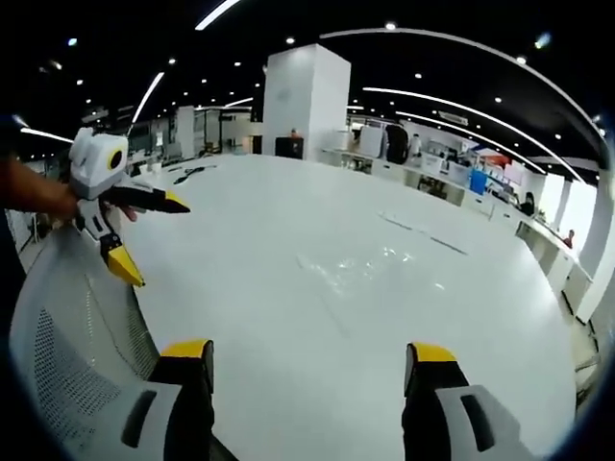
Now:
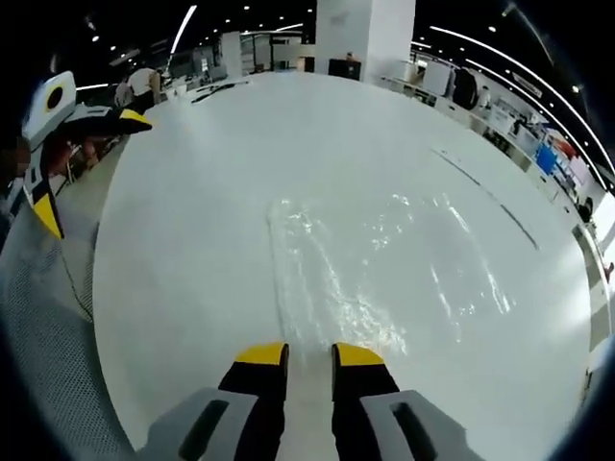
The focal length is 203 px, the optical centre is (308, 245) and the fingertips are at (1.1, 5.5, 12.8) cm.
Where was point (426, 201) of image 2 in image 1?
[385, 251]
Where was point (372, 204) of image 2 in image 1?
[352, 251]
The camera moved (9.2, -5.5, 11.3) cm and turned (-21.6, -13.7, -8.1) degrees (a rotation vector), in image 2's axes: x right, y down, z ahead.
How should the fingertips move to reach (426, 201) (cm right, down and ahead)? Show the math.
In image 1: (385, 251)
Lens distortion: too large to triangulate
Depth by eye ≈ 21.3 cm
Right of the camera ≈ 14.4 cm
Down from the camera ≈ -5.5 cm
Offset = (right, down, depth) - fingertips = (14.4, -5.5, 21.3) - (1.1, 5.5, 12.8) = (13.3, -11.0, 8.5) cm
Is that point where the fingertips would close? no
